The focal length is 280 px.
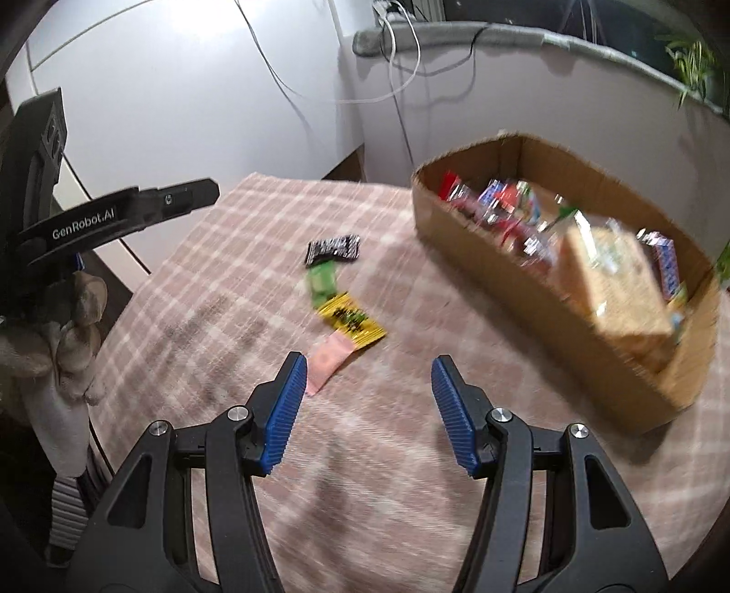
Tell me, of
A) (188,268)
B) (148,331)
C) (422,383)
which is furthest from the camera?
(188,268)

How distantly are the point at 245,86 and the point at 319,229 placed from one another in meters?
0.332

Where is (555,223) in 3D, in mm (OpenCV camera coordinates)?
(180, -61, 219)

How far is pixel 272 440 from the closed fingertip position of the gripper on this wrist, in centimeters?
6.6

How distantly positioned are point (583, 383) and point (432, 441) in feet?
0.342

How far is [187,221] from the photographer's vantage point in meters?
0.359

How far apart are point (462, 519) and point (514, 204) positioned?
0.238m

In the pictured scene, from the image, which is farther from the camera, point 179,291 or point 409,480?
point 179,291

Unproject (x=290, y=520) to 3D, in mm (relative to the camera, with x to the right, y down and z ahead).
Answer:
(-46, 140, 121)

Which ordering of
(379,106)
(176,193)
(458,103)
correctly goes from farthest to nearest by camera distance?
1. (379,106)
2. (458,103)
3. (176,193)

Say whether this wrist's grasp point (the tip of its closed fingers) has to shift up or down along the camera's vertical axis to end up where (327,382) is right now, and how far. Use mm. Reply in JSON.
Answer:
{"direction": "down", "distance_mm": 27}

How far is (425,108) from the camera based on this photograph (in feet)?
1.788

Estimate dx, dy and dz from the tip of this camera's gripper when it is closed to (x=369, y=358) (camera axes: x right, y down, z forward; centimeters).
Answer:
(0.1, 1.1, 5.7)

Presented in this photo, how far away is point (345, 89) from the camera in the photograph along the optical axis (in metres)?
0.564

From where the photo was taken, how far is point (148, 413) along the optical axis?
7.01 inches

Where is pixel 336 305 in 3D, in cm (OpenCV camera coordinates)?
(-2.2, 1.3, 20.8)

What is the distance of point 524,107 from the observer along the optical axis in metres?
0.421

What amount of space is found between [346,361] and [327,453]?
64 millimetres

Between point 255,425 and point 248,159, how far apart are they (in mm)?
476

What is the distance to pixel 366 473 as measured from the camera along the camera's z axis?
5.40 inches

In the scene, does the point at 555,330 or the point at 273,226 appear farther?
the point at 273,226

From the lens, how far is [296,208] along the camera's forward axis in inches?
12.48

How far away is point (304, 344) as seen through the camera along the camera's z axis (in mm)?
202

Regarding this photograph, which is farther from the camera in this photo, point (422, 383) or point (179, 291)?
point (179, 291)

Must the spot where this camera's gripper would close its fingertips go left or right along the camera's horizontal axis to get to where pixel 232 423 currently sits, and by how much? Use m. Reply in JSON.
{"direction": "left", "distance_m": 0.040}

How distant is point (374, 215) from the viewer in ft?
0.914

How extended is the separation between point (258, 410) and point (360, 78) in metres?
0.724
